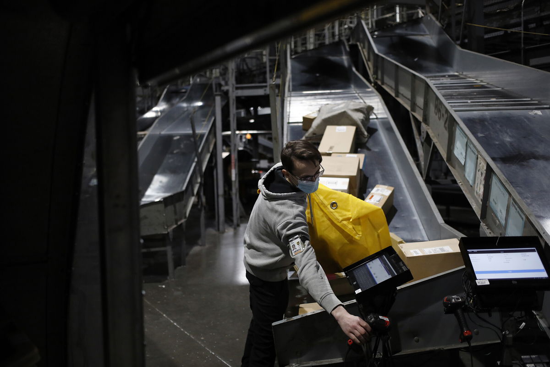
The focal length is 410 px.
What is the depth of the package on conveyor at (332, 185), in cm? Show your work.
Opposite edges: (319, 182), (349, 184)
Actual size ≈ 32.9 cm
Size in pixels = √((349 - 319)² + (184 - 182)²) = 30 px
Depth = focal length × actual size / size in pixels = 410 × 32.9 / 30 = 449.6 cm
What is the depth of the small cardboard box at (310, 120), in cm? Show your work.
Opposite edges: (316, 112), (305, 131)
Actual size ≈ 36.8 cm
Size in pixels = √((316 - 305)² + (131 - 112)²) = 22 px
Depth = focal length × actual size / size in pixels = 410 × 36.8 / 22 = 685.8 cm
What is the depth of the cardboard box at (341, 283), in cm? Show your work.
Opposite edges: (327, 274), (353, 293)
Actual size ≈ 25.1 cm
Size in pixels = √((353 - 327)² + (293 - 274)²) = 32 px
Depth = focal length × actual size / size in pixels = 410 × 25.1 / 32 = 321.6 cm
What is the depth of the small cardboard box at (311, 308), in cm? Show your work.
Opposite edges: (298, 312), (322, 308)
Actual size ≈ 18.1 cm
Size in pixels = √((322 - 298)² + (312 - 308)²) = 24 px
Depth = focal length × actual size / size in pixels = 410 × 18.1 / 24 = 309.2 cm
